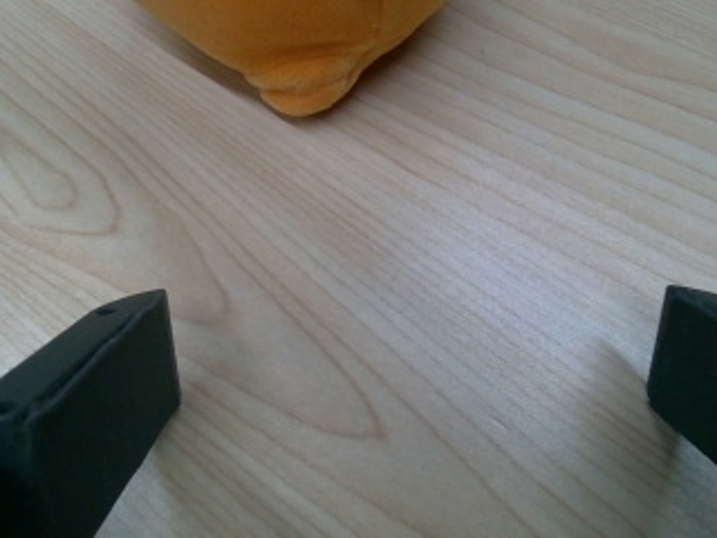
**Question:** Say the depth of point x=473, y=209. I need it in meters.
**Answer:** 0.115 m

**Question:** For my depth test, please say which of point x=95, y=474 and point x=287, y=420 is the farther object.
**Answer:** Point x=287, y=420

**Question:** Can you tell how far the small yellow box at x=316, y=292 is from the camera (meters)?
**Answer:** Can't see any small yellow box

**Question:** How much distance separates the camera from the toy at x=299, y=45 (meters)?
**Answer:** 0.107 m

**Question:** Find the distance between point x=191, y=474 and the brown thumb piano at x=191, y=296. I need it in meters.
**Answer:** Not visible

